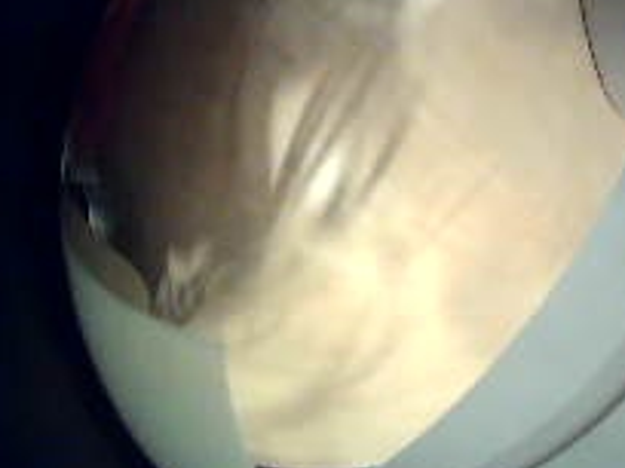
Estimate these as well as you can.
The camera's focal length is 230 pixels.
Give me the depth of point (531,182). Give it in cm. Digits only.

7.4

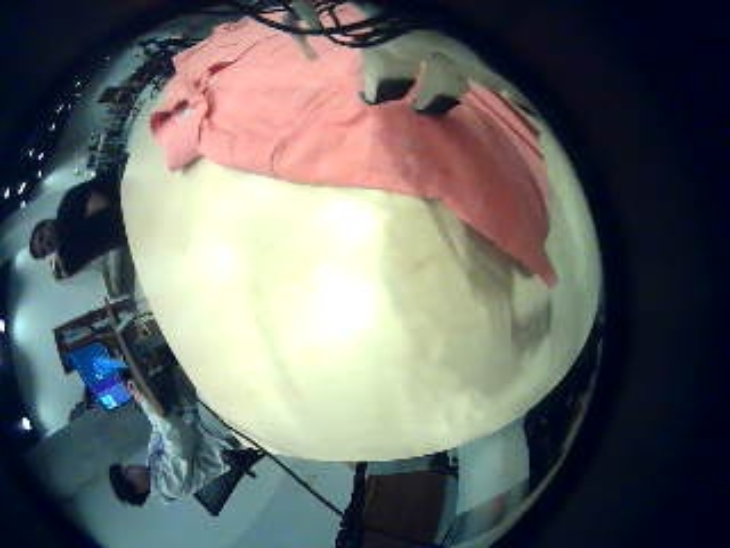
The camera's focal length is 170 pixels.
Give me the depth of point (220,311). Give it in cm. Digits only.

16.5

